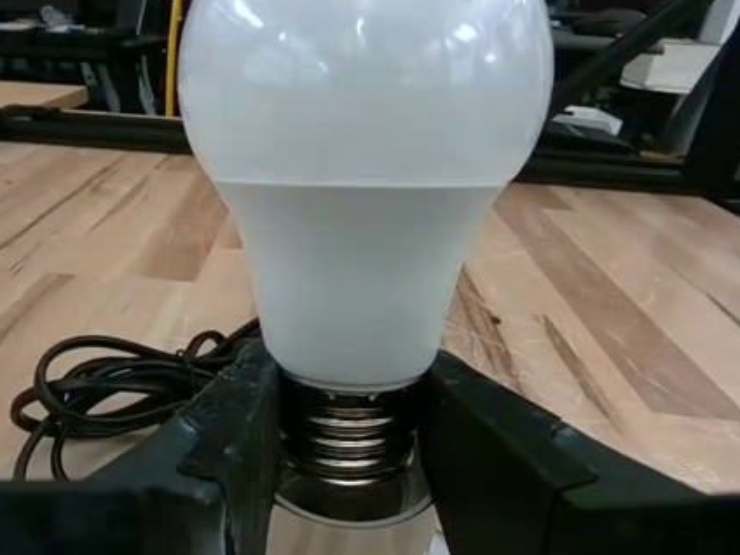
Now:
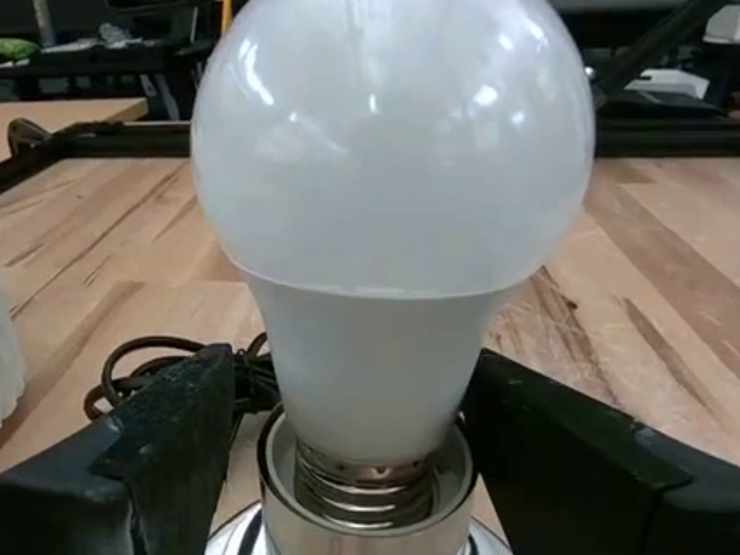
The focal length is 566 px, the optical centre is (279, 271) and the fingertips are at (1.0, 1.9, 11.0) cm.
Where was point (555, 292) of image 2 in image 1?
[481, 306]
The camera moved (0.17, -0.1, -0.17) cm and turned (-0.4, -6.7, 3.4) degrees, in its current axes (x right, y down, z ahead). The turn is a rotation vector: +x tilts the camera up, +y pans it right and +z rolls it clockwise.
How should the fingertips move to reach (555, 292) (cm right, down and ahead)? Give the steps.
In image 1: (481, 306)
Lens distortion: small
Without the rotation = (481, 306) rotated by (0.4, 6.7, -3.4) degrees = (561, 289)
Shift in x = 561 - 555 = 6 px, too small to triangulate
Depth by eye: about 30.4 cm
Right of the camera: about 15.0 cm
Down from the camera: about 1.2 cm
Offset = (right, down, depth) - fingertips = (15.0, 1.2, 30.4) - (1.0, 1.9, 11.0) = (14.0, -0.7, 19.4) cm
Between the fingers? no
